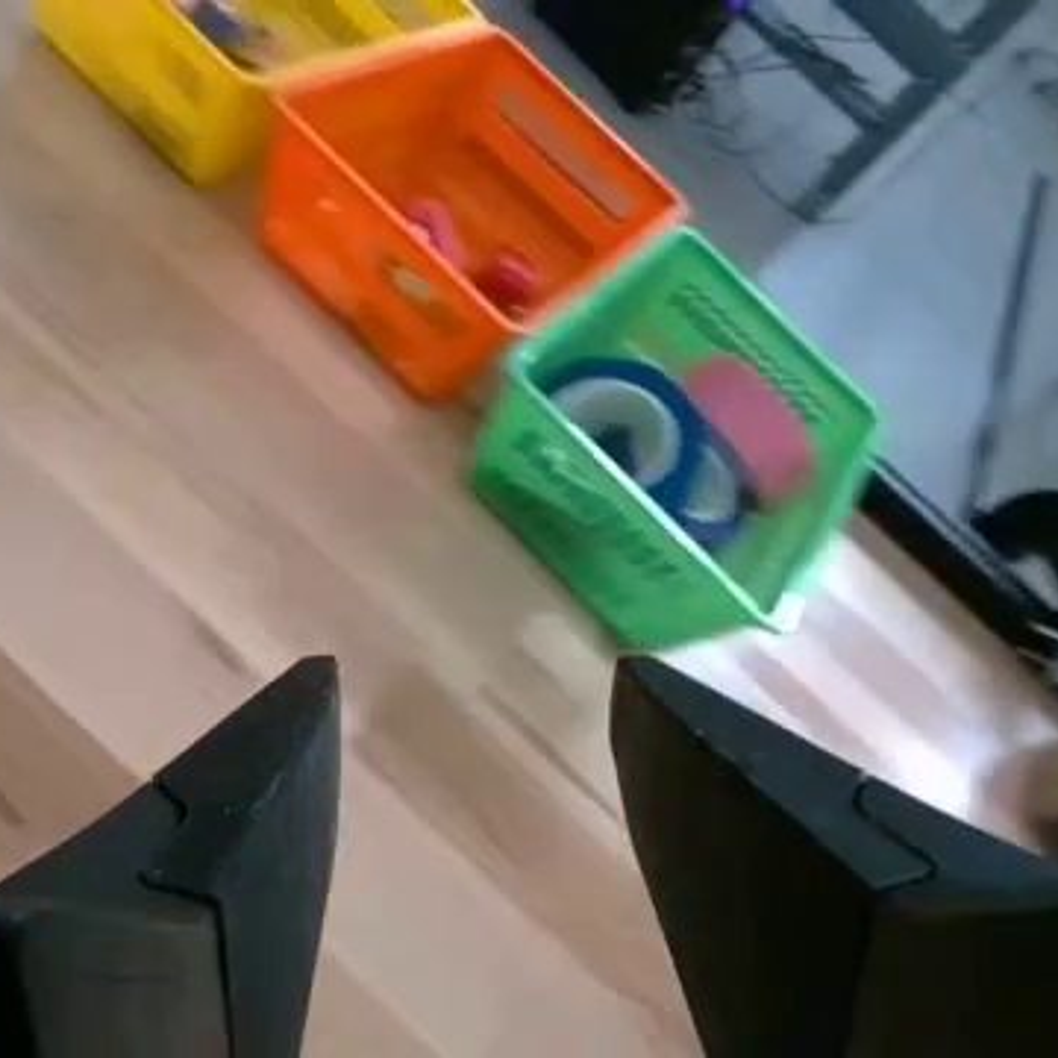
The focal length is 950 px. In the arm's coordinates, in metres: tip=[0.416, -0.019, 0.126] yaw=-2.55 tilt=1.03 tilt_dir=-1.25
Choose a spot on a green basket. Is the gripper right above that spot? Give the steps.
Green basket: pixel (671, 312)
Spot straight below the gripper: (196, 933)
Error right in the image ~ 0.160 m
Error up in the image ~ 0.253 m
Image right, in the arm's axes = (cos(yaw), sin(yaw)) = (cos(-2.55), sin(-2.55)) = (-0.830, -0.558)
Image up, in the arm's axes = (-sin(yaw), cos(yaw)) = (0.558, -0.830)
Move = error right * image right + error up * image up = 0.160 * (-0.830, -0.558) + 0.253 * (0.558, -0.830) = (0.008, -0.299) m
Goal = tip + move = (0.416, -0.019) + (0.008, -0.299) = (0.424, -0.318) m
Distance to move = sqrt(0.008**2 + (-0.299)**2) = 0.299 m
Lined up (within 0.02 m)? 0.299 >= 0.02, so no
